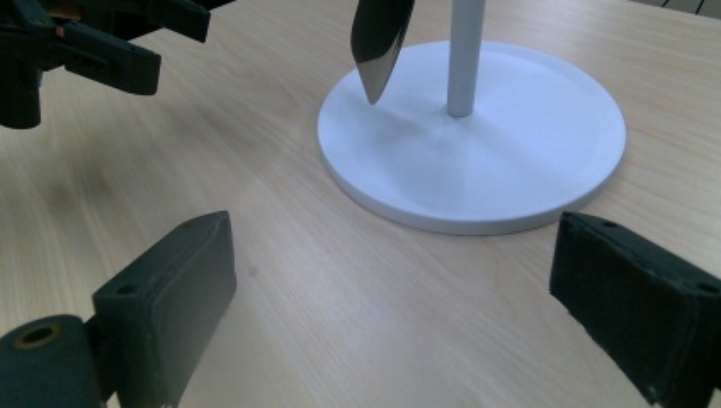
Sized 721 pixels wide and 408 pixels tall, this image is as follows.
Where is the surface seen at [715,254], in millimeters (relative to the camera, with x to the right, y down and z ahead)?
(177, 25, 184)

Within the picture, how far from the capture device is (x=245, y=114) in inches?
12.30

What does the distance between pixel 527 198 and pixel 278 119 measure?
7.81 inches

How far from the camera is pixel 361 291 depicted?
191 mm

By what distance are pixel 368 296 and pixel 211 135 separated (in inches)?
7.69

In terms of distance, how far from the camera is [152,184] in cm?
26.7

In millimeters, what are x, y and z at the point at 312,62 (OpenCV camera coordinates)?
(-47, -139, 362)

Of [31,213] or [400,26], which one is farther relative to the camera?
[31,213]

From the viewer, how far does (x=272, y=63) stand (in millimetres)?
369

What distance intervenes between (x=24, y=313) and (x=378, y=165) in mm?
220

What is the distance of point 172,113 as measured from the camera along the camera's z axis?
32.9cm

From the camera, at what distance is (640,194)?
212 mm

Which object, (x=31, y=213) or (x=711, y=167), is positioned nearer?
(x=711, y=167)

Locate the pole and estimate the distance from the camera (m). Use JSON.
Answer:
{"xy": [463, 58], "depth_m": 0.229}

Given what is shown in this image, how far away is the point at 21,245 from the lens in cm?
24.1

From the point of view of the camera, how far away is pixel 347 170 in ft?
0.78

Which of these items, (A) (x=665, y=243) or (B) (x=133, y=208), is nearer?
(A) (x=665, y=243)

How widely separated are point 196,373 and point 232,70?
29.5cm
